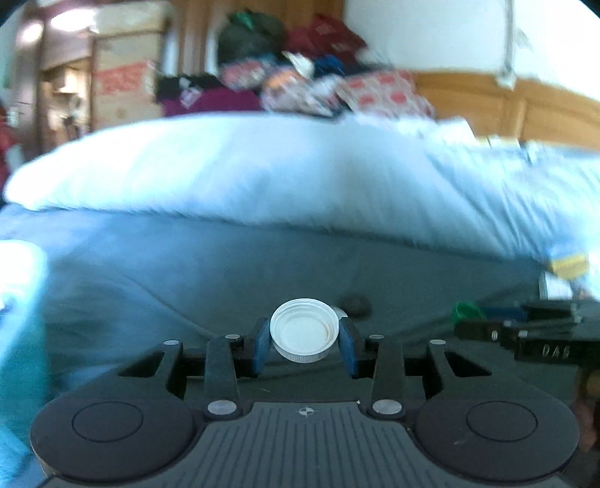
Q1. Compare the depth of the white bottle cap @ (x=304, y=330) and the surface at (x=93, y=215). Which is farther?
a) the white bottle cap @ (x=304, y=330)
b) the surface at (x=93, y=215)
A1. b

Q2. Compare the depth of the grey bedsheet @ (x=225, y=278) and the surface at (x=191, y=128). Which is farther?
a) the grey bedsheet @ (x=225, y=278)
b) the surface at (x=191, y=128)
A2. b

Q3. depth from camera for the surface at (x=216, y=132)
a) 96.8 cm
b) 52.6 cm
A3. b

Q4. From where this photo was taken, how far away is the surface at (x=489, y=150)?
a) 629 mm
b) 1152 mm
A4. a

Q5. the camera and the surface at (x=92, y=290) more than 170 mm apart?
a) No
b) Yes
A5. b

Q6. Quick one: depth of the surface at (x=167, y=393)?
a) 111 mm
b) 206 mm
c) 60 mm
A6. c

